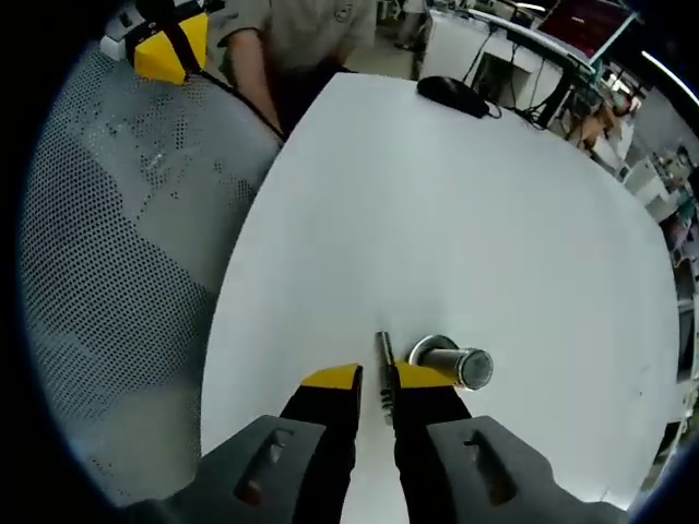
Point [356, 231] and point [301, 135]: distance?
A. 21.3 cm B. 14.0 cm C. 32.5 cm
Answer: B.
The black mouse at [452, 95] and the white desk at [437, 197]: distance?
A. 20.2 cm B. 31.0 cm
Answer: A.
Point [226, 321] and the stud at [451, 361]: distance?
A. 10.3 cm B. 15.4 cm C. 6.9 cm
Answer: B.
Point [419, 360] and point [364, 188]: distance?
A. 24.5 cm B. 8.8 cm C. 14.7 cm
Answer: C.
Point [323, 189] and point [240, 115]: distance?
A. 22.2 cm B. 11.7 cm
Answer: B.
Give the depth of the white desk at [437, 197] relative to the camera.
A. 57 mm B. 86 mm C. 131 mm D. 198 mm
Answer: D.
